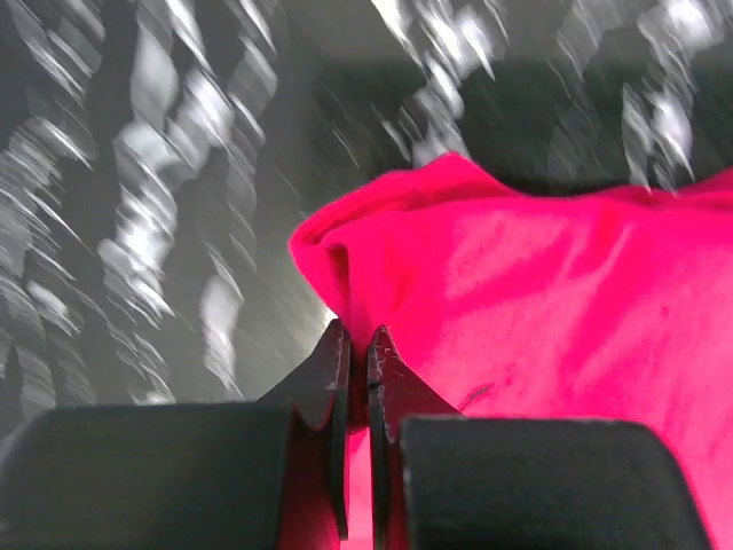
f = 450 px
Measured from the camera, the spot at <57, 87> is 20.4 centimetres away.
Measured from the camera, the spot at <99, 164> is 20.9 centimetres away.
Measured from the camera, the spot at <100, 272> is 22.1 centimetres away.
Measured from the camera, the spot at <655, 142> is 17.7 centimetres away.
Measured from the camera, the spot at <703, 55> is 16.9 centimetres away.
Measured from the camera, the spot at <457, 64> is 18.1 centimetres away.
